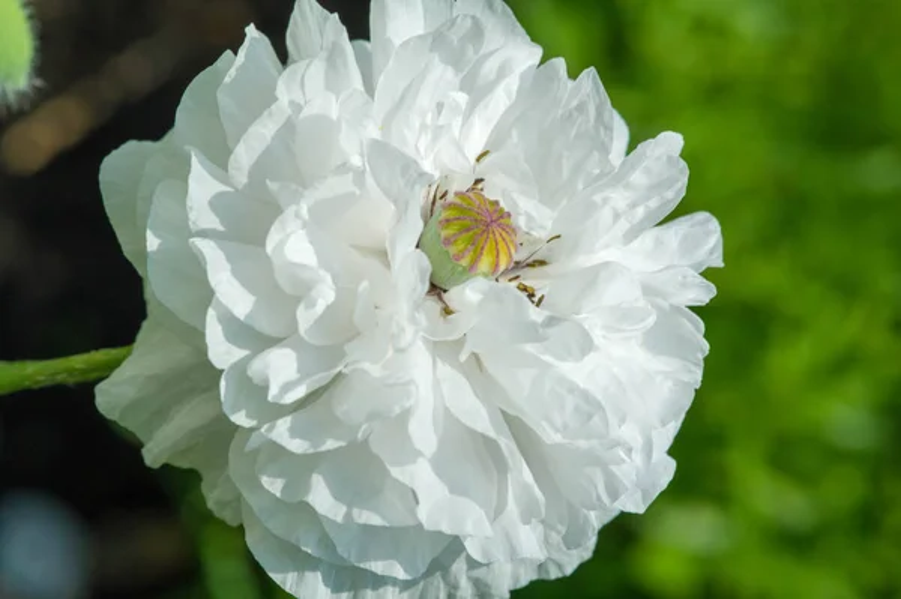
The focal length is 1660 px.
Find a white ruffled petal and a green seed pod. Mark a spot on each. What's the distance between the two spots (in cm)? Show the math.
White ruffled petal: at (173, 412), depth ≈ 27.6 cm
Green seed pod: at (469, 240), depth ≈ 26.5 cm
Gap in the image plane ≈ 5.7 cm
Depth gap = 27.6 − 26.5 = 1.1 cm
Total distance = √(gap in the image plane² + depth gap²) = √(5.7² + 1.1²) = 5.8 cm
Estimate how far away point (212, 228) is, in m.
0.256
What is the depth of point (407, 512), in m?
0.260
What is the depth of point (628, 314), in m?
0.271
